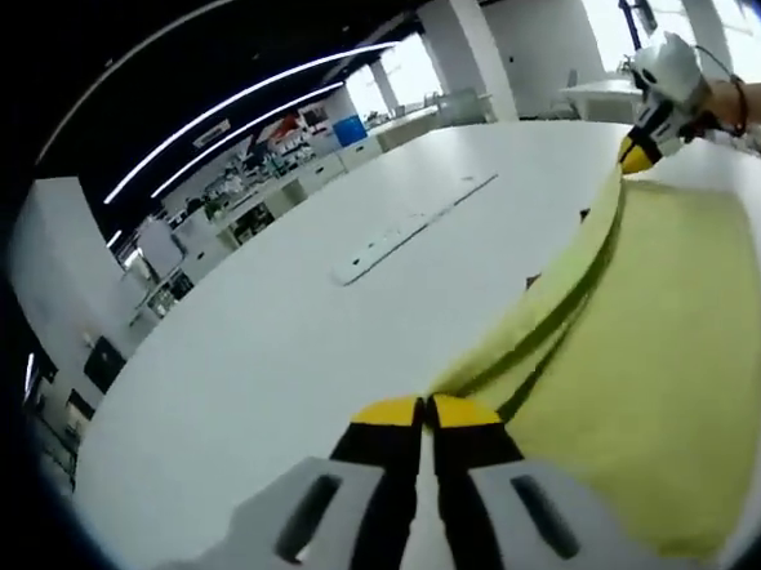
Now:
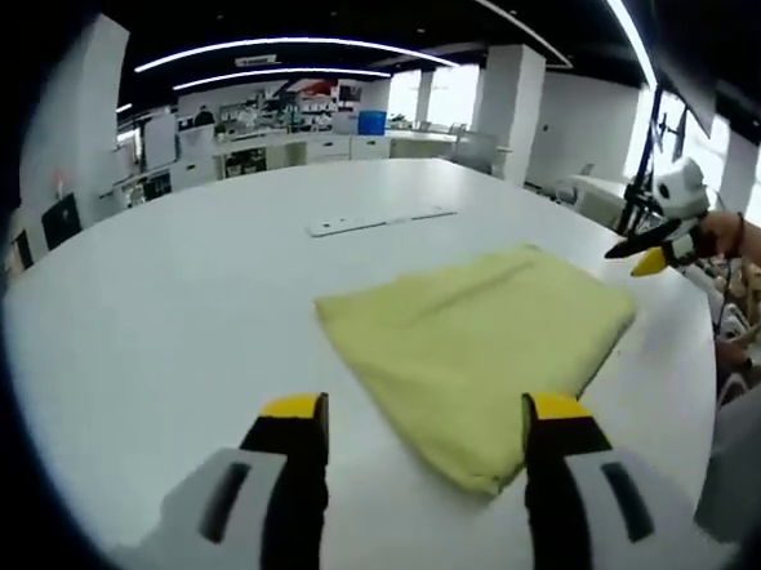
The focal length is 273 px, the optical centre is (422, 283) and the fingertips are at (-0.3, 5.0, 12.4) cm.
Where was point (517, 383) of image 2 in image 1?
[720, 385]
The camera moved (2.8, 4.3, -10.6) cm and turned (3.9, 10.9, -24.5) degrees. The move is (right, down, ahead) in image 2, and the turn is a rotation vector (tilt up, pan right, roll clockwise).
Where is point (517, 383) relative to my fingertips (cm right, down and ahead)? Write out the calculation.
In image 1: (720, 385)
Lens distortion: too large to triangulate
Depth ≈ 19.9 cm
Right of the camera ≈ 7.7 cm
Down from the camera ≈ 8.1 cm
Offset = (right, down, depth) - fingertips = (7.7, 8.1, 19.9) - (-0.3, 5.0, 12.4) = (8.0, 3.1, 7.5) cm
Between the fingers? no
